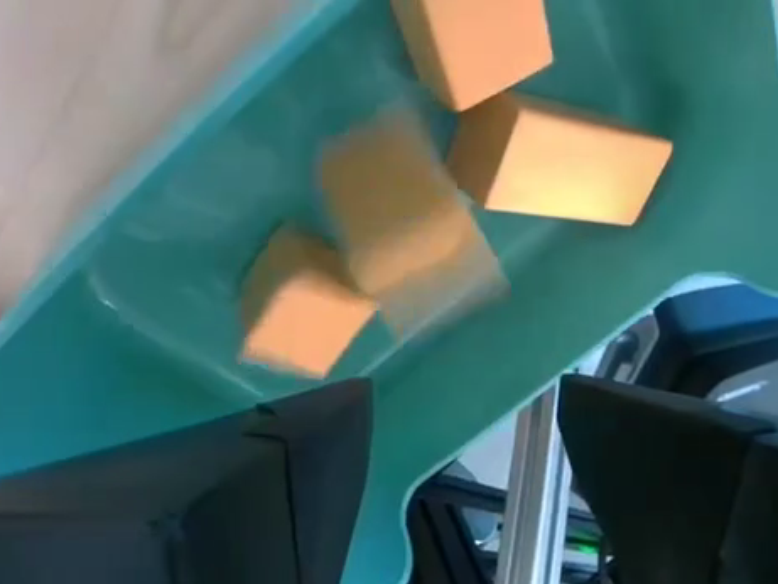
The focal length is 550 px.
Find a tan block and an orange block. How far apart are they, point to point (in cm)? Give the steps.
Tan block: at (307, 313), depth ≈ 15.7 cm
Orange block: at (547, 162), depth ≈ 15.6 cm
Offset across the image ≈ 8.1 cm
Depth offset = 15.7 - 15.6 = 0.1 cm
Straight-line distance = √(offset across the image² + depth offset²) = √(8.1² + 0.1²) = 8.1 cm
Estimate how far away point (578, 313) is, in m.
0.190
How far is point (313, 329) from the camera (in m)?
0.162
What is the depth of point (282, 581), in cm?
6.5
